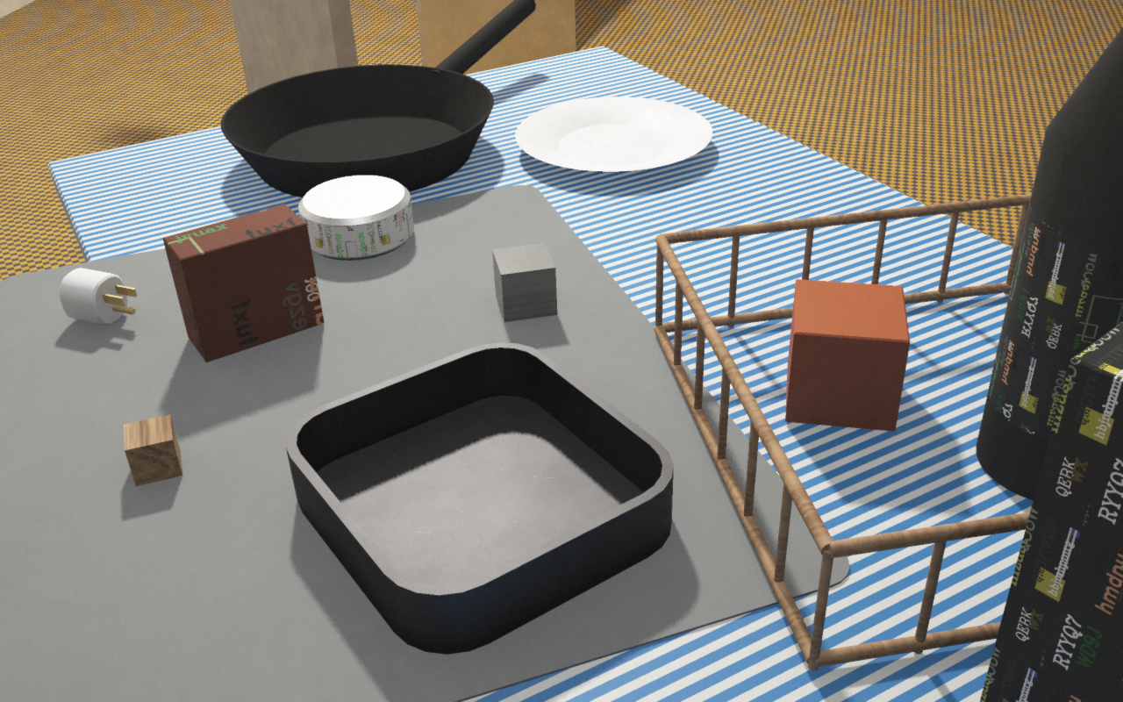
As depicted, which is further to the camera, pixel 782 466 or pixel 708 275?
pixel 708 275

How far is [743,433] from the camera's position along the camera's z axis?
24.80 inches

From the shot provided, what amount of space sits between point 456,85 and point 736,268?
44.6 centimetres

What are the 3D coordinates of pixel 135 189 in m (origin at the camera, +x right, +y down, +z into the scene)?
(-0.370, -0.141, 0.948)

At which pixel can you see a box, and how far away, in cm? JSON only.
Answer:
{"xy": [245, 281], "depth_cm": 69.7}

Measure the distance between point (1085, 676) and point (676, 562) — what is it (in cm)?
20.2

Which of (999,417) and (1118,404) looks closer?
(1118,404)

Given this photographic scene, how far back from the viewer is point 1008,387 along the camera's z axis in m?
0.558

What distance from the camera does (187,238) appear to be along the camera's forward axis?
0.690m

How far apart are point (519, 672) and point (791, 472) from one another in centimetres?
15.0

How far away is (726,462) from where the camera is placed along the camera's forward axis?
0.593 meters

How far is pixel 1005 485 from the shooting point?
0.579 metres

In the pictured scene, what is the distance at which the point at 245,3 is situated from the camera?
2293mm

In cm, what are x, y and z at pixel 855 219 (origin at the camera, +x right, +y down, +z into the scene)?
(18.7, -8.3, 69.4)

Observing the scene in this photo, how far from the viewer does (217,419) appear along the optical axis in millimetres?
655

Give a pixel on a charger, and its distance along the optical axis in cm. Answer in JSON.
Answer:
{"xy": [95, 297], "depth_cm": 73.2}

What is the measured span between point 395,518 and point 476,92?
21.64 inches

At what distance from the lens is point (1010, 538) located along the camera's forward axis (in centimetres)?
55.0

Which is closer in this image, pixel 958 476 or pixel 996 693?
pixel 996 693
